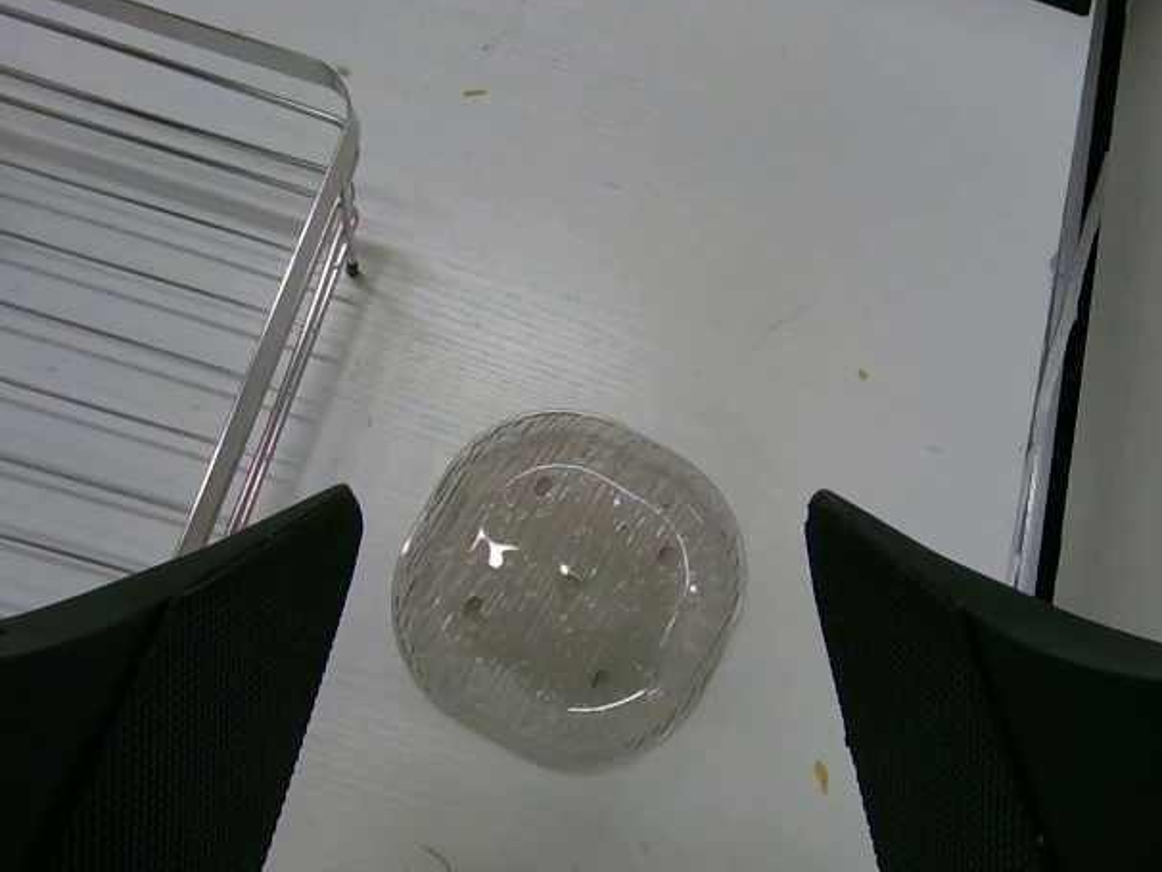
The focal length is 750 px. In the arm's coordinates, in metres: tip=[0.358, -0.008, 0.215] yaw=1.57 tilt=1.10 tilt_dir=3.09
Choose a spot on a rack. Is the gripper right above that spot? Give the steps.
Rack: pixel (181, 152)
Where the gripper would land: (550, 551)
Error right in the picture ~ -0.183 m
Error up in the picture ~ 0.187 m
Picture right, in the arm's axes = (cos(yaw), sin(yaw)) = (cos(1.57), sin(1.57)) = (0.001, 1.000)
Picture up, in the arm's axes = (-sin(yaw), cos(yaw)) = (-1.000, 0.001)
Move = error right * picture right + error up * picture up = -0.183 * (0.001, 1.000) + 0.187 * (-1.000, 0.001) = (-0.187, -0.183) m
New position = tip + move = (0.358, -0.008) + (-0.187, -0.183) = (0.171, -0.191) m
Length of the move = sqrt((-0.187)**2 + (-0.183)**2) = 0.262 m
Lined up (within 0.02 m)? 0.262 >= 0.02, so no
